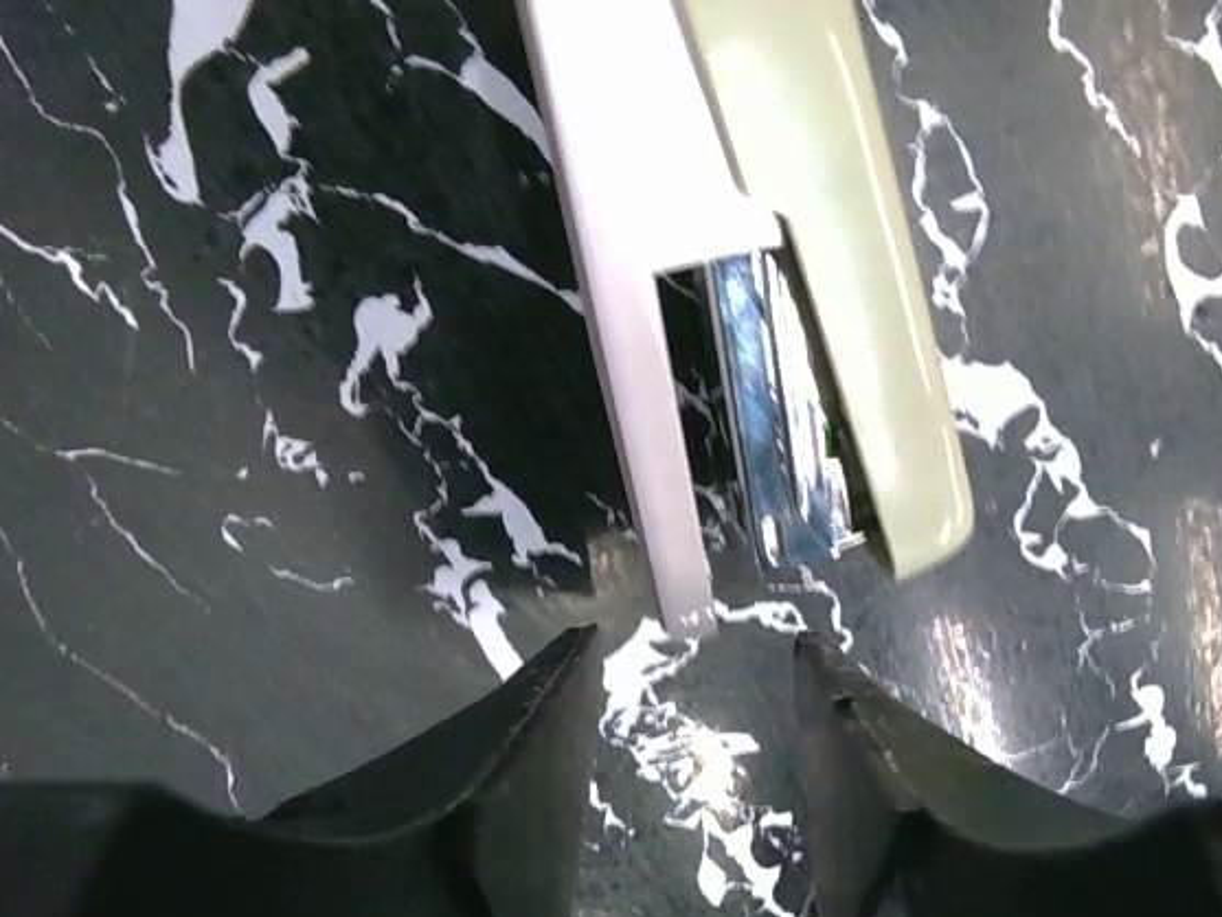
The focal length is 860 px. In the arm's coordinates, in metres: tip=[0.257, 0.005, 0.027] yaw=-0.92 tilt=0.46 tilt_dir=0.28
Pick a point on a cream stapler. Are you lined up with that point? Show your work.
Cream stapler: at (718, 141)
Spot straight below the gripper: (677, 592)
Offset right in the picture ≈ 0.001 m
Offset up in the picture ≈ 0.080 m
Picture right, in the arm's axes = (cos(yaw), sin(yaw)) = (cos(-0.92), sin(-0.92)) = (0.606, -0.796)
Picture up, in the arm's axes = (-sin(yaw), cos(yaw)) = (0.796, 0.606)
Move = offset right * picture right + offset up * picture up = 0.001 * (0.606, -0.796) + 0.080 * (0.796, 0.606) = (0.064, 0.048) m
Goal = tip + move = (0.257, 0.005) + (0.064, 0.048) = (0.321, 0.053) m
Distance to move = sqrt(0.064^2 + 0.048^2) = 0.080 m
Lined up (within 0.02 m)? 0.080 >= 0.02, so no
